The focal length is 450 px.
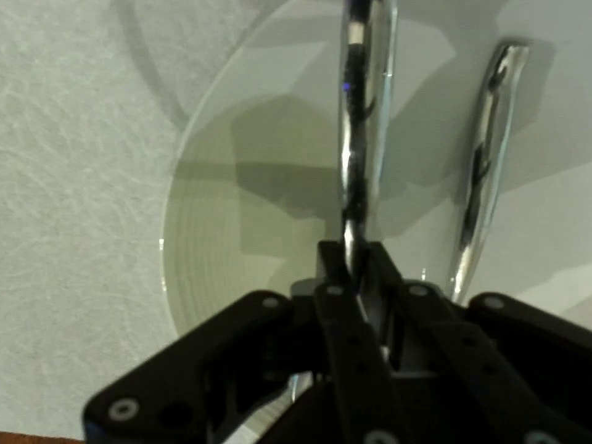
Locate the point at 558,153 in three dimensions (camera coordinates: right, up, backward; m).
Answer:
(0.107, 0.028, -0.192)

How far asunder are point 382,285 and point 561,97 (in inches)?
4.39

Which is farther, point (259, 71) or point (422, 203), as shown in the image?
point (422, 203)

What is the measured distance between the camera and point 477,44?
0.17 metres

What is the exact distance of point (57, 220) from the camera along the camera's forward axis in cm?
17.7

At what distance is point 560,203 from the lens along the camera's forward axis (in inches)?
7.83

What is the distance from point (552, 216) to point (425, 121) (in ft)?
0.23

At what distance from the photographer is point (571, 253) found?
20.5 centimetres

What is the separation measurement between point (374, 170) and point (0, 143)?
0.14m

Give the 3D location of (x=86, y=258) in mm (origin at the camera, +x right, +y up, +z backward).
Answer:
(-87, -15, -183)

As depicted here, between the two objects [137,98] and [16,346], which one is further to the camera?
[16,346]

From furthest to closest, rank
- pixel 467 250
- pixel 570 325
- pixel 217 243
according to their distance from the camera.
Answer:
pixel 467 250 → pixel 217 243 → pixel 570 325

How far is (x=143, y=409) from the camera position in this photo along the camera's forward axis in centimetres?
8.2

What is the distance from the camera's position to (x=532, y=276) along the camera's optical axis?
0.21 metres

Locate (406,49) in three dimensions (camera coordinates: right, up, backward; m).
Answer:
(0.040, 0.064, -0.171)

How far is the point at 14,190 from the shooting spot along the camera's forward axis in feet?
0.56

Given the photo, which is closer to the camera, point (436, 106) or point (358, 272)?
point (358, 272)

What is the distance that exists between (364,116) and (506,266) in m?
0.11

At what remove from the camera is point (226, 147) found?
162 mm

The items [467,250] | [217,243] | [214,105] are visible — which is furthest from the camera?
[467,250]

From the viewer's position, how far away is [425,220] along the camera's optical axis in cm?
19.7

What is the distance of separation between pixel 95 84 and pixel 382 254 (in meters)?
0.12

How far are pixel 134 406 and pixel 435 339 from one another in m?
0.06
